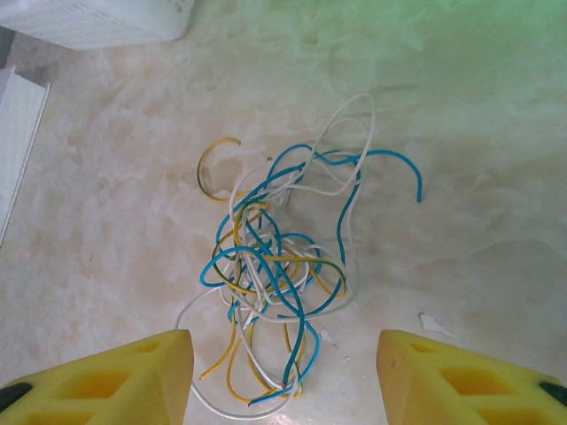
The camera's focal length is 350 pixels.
**What planar nudge makes the fingers point straight at the white basket at (73, 24)?**
Left: 17.0 cm; up: 9.1 cm.

